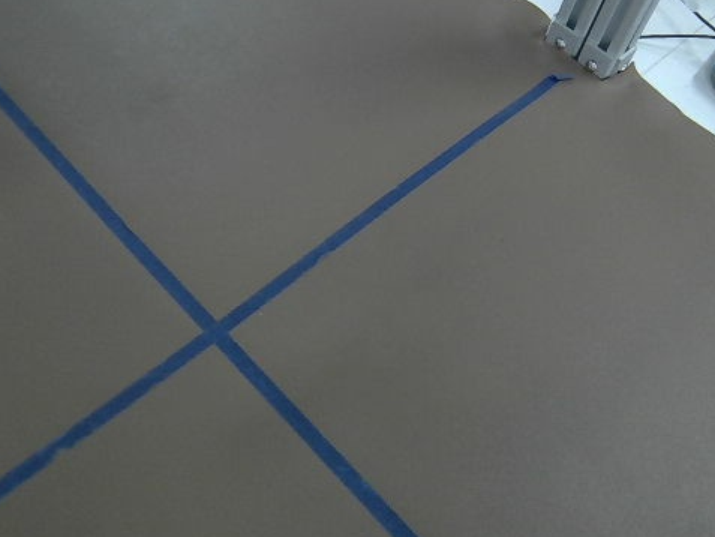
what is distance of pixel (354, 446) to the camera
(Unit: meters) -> 0.382 metres
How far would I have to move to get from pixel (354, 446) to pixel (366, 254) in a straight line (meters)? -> 0.127 metres
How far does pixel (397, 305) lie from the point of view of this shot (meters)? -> 0.432 metres
